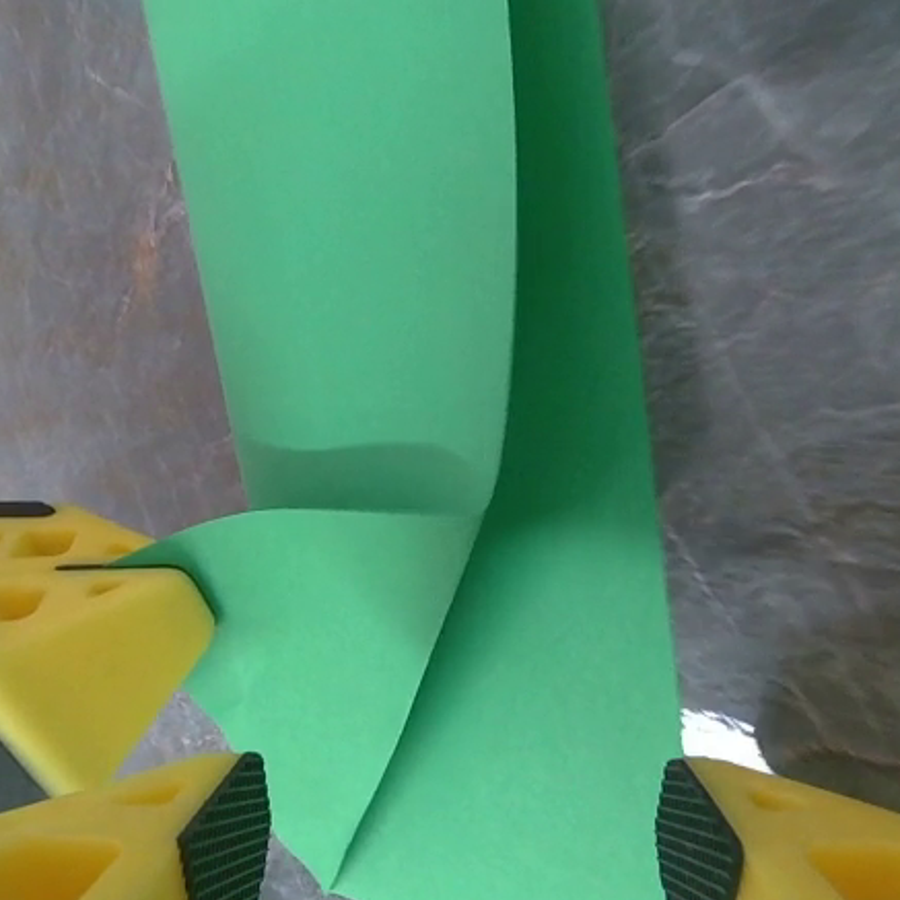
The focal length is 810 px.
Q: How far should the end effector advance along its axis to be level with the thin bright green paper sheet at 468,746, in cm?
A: 3.2 centimeters
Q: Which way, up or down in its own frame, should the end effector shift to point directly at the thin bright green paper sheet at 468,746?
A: down
